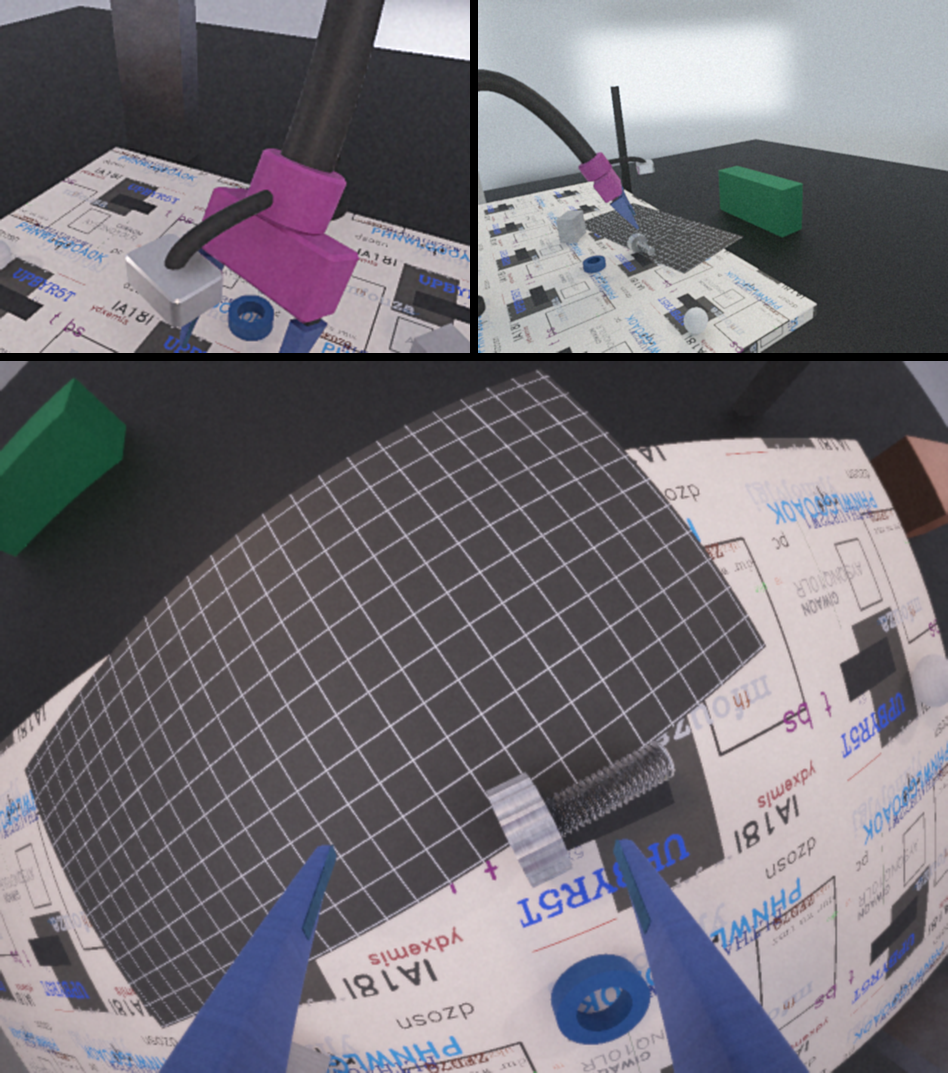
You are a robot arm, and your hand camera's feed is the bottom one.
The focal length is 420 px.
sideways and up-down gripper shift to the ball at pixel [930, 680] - right 347 millimeters, then up 42 millimeters
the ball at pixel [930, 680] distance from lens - 182 millimeters
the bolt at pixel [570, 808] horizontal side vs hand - right
